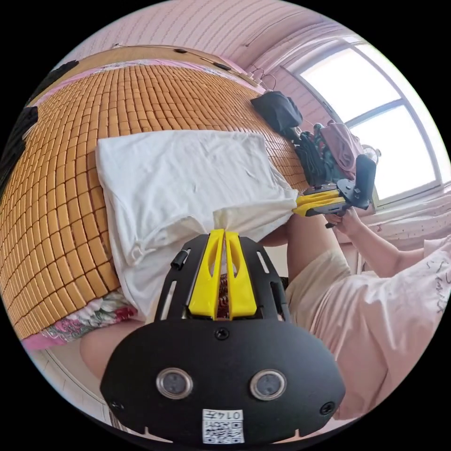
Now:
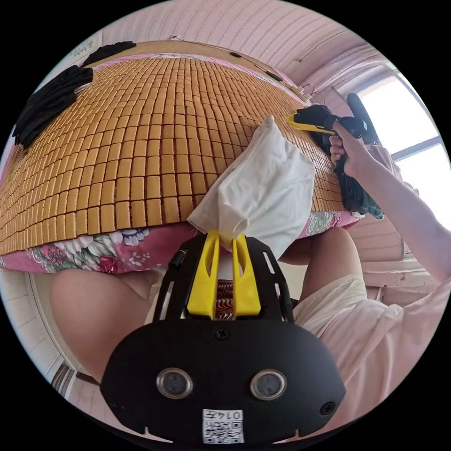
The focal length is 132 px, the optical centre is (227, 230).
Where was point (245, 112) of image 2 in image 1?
[202, 118]
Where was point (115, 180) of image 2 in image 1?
[98, 235]
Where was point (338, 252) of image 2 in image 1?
[311, 229]
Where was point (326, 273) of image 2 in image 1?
[306, 251]
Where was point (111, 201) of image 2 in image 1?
[103, 258]
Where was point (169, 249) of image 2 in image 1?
hidden
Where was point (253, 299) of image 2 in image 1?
moved
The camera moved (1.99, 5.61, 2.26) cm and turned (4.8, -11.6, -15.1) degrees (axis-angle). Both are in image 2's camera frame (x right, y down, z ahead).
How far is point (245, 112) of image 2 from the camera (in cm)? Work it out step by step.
In image 1: (202, 118)
Lens distortion: too large to triangulate
Depth by eye ≈ 32.1 cm
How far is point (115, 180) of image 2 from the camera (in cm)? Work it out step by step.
In image 1: (98, 235)
Lens distortion: too large to triangulate
Depth by eye ≈ 16.5 cm
